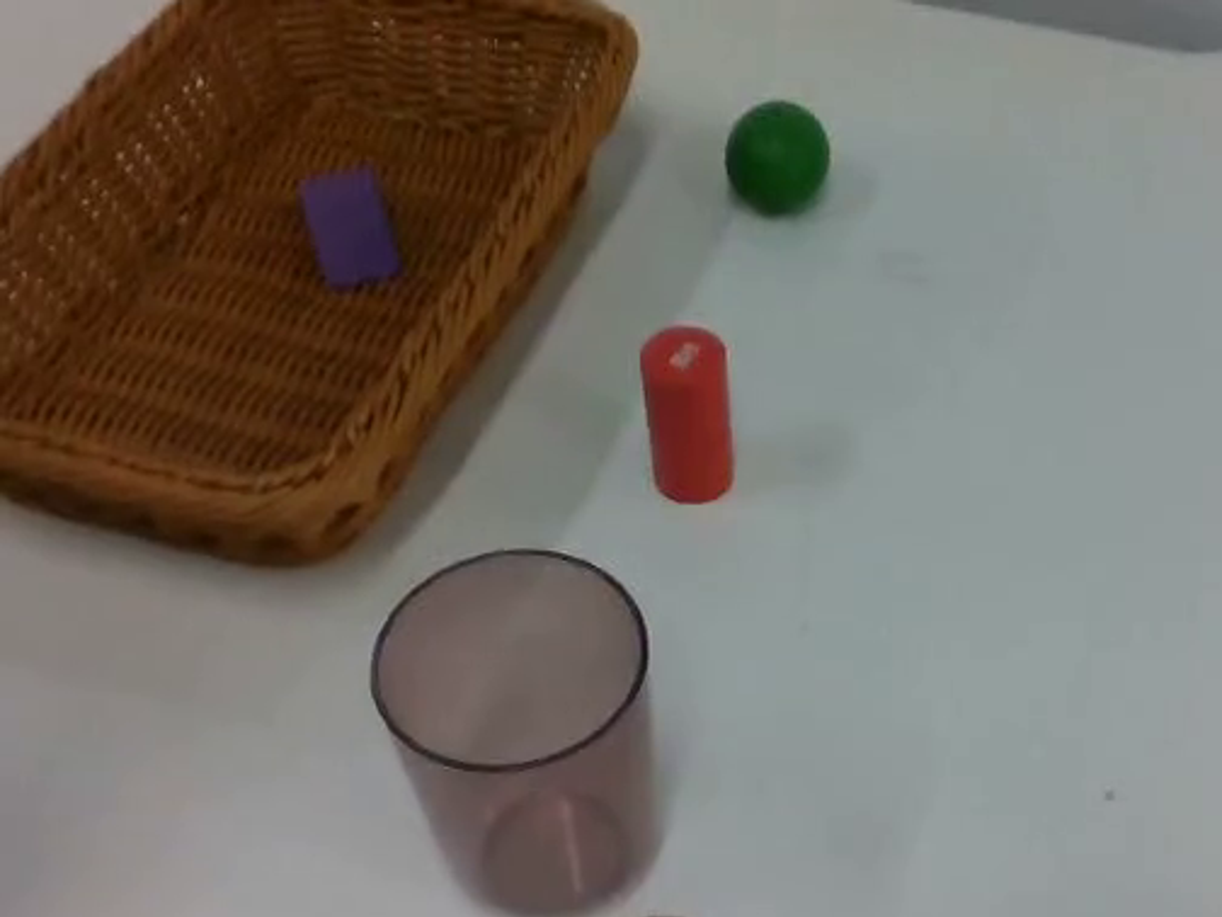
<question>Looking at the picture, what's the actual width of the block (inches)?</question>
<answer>1.2 inches.</answer>
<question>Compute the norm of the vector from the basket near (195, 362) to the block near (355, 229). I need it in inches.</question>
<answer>3.1 inches.</answer>
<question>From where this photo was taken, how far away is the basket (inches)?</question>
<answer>22.4 inches.</answer>
